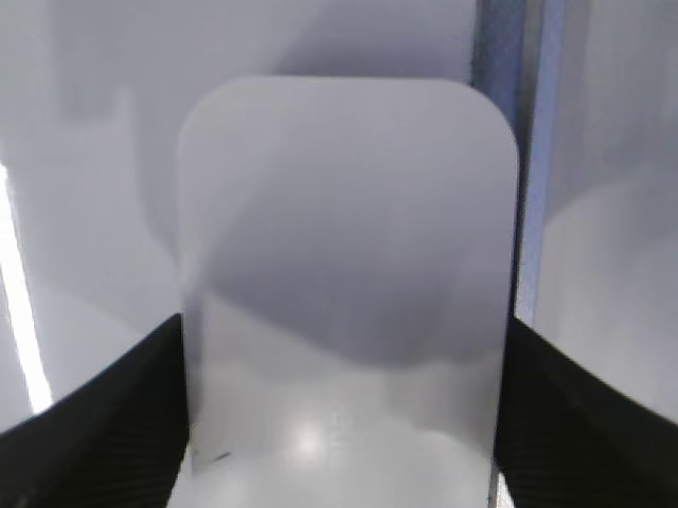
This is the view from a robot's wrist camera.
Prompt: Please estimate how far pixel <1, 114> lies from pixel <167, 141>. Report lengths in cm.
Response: 4 centimeters

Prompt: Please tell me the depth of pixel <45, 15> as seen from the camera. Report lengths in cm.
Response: 12 centimeters

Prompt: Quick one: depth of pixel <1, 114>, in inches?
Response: 5 inches

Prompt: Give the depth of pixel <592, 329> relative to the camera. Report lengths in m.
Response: 0.14 meters

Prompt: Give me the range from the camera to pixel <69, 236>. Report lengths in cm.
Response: 13 centimeters

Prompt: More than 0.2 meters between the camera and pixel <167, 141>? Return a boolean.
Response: false

